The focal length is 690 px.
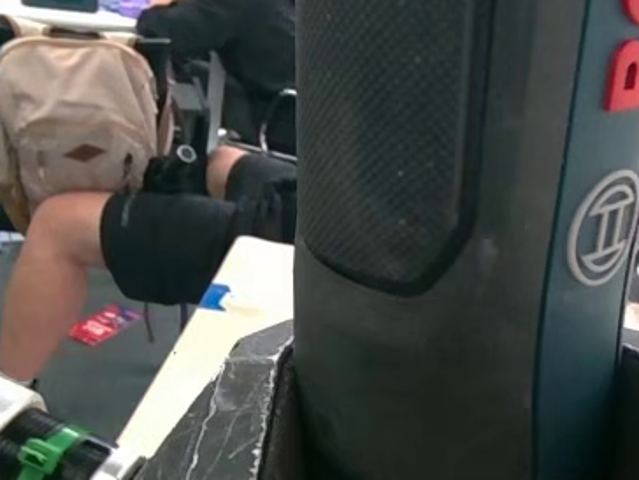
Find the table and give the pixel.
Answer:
[100, 20]

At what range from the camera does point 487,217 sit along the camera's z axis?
5.8 centimetres

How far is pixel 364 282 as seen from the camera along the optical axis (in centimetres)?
6.5

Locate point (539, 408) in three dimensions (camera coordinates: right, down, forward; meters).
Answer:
(0.021, 0.016, 0.065)

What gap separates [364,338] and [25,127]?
1277 mm

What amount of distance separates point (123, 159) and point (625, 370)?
4.263 feet

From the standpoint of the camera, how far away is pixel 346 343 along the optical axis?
6.8 cm

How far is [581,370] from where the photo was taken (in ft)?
0.215

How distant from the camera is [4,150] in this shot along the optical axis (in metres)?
1.286

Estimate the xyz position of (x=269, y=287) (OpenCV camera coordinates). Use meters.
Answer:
(-0.040, 0.040, 0.584)

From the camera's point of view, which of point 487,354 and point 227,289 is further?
point 227,289

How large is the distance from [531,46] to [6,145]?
1.353m

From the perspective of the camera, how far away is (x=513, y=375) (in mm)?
63

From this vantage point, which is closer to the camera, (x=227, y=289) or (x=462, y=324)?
(x=462, y=324)

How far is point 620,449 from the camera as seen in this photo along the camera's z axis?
76 mm

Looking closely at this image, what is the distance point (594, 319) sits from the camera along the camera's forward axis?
0.209 feet
